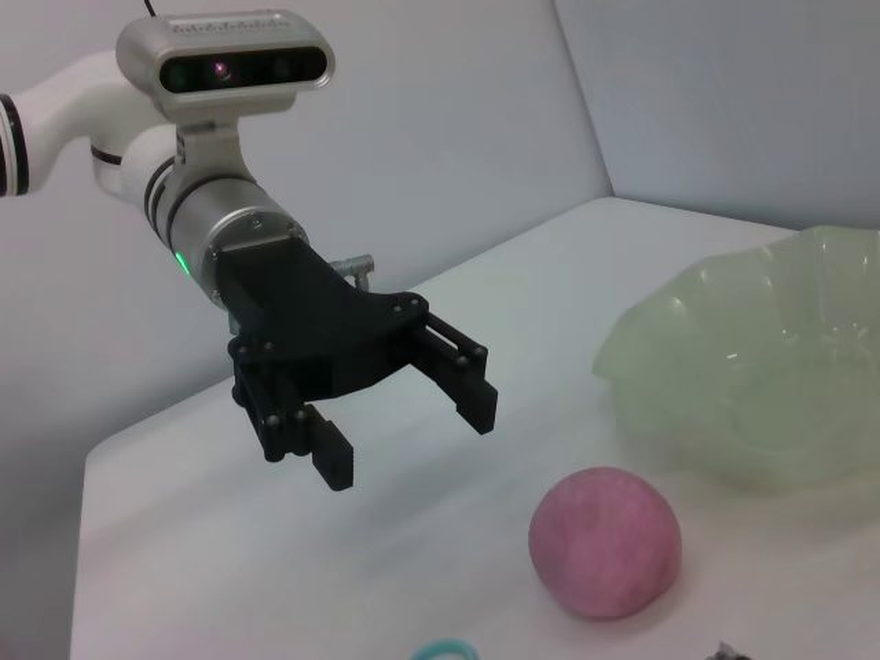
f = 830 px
breadth of the pink peach seen at [605, 541] ... 6.5 centimetres.
more remote of the pale green fruit plate seen at [750, 373] and the pink peach seen at [605, 541] ... The pale green fruit plate.
